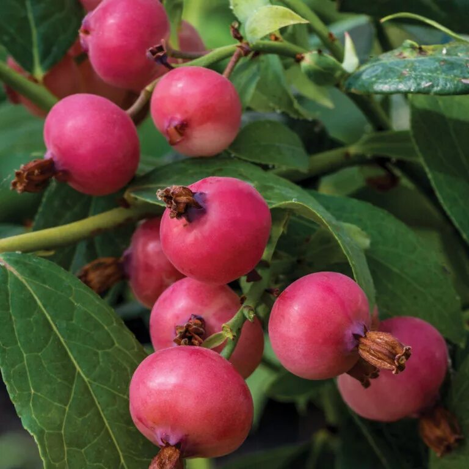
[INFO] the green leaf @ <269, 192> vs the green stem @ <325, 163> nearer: The green leaf
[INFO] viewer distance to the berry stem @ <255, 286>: 11 cm
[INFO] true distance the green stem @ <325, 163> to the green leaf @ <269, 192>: 4 cm
